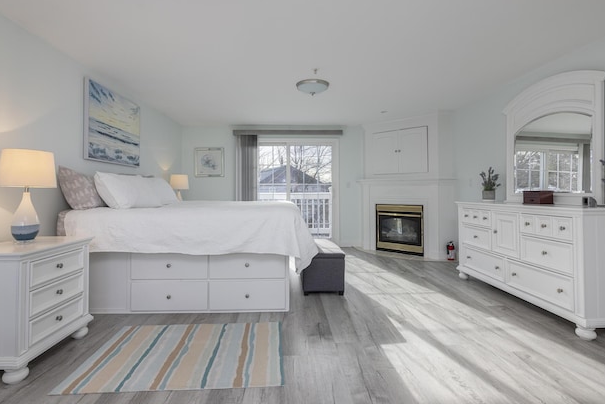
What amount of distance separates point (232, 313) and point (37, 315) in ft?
4.14

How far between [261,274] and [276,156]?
3.42 meters

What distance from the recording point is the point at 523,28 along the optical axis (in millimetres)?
2289

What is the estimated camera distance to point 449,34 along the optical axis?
2.35 m

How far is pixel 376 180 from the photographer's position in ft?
17.1

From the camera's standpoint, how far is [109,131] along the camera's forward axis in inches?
125

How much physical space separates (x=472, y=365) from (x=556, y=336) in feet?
2.81

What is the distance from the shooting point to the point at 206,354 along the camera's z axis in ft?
6.00

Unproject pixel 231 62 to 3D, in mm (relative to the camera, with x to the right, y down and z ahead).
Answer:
(-679, -1328, 2817)

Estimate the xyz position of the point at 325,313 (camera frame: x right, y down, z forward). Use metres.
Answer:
(0.19, 0.92, 2.46)

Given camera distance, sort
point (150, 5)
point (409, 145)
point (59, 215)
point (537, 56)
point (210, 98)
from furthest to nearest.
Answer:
point (409, 145) → point (210, 98) → point (537, 56) → point (59, 215) → point (150, 5)

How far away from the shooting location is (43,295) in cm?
171

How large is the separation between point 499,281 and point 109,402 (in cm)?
316

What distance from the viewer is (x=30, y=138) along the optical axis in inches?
89.1

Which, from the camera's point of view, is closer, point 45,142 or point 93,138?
point 45,142

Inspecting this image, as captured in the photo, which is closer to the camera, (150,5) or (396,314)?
(150,5)

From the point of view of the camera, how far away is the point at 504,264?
111 inches

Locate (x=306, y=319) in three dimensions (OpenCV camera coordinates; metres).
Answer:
(0.03, 0.93, 2.35)

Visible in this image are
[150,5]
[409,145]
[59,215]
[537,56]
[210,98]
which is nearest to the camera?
[150,5]

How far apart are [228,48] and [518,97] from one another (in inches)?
121

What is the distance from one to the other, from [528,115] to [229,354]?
3659 mm

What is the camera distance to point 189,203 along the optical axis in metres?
3.49

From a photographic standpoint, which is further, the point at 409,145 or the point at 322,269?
the point at 409,145
